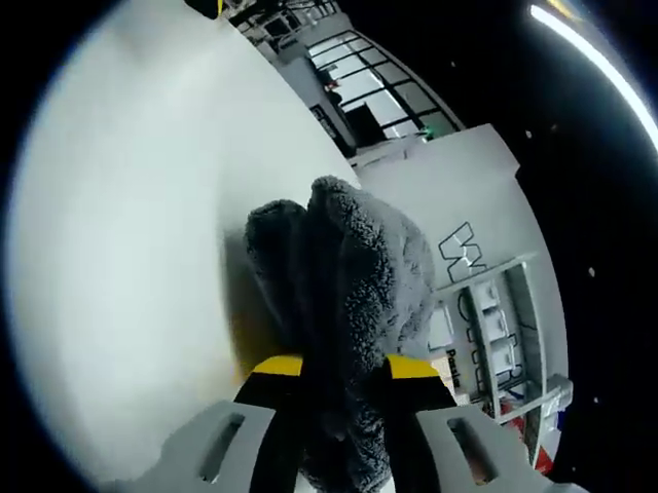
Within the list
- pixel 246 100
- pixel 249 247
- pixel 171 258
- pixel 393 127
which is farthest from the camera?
pixel 393 127

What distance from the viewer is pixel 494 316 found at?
158.2 centimetres

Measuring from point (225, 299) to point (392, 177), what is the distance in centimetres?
259.6

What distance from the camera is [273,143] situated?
9.42 inches

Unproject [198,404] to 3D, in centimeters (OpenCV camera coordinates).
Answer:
(-6.3, 6.5, 6.3)

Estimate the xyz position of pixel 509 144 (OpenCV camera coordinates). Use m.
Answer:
(2.131, -1.421, 1.852)

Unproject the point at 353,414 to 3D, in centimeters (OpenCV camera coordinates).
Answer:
(0.5, 7.1, 7.8)

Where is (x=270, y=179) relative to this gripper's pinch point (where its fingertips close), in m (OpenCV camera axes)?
(-0.083, -0.134, 0.076)

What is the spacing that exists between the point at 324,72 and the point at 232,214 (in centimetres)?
259.2

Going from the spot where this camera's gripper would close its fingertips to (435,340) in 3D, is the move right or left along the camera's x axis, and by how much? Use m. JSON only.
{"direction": "right", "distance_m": 0.907}

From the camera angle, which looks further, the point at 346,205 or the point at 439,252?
the point at 439,252

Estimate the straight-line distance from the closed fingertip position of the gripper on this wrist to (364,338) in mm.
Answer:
45

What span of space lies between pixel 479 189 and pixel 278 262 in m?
2.725

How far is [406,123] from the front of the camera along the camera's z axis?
3.087m

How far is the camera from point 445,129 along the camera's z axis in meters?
2.838

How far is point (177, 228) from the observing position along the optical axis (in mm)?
89

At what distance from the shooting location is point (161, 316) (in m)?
0.067

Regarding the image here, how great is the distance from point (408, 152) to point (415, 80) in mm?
2217

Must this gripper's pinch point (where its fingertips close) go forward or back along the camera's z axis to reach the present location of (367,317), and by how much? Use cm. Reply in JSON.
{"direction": "back", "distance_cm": 3.8}

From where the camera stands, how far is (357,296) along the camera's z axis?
0.305 ft

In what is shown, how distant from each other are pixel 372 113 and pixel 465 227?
7.886 ft

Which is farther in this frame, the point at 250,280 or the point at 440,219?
the point at 440,219

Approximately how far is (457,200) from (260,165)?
253.8 centimetres

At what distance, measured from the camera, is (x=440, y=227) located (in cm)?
229.0

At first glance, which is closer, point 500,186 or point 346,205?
point 346,205

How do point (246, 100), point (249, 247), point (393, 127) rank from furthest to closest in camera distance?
point (393, 127)
point (246, 100)
point (249, 247)

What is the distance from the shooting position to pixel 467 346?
2023 mm
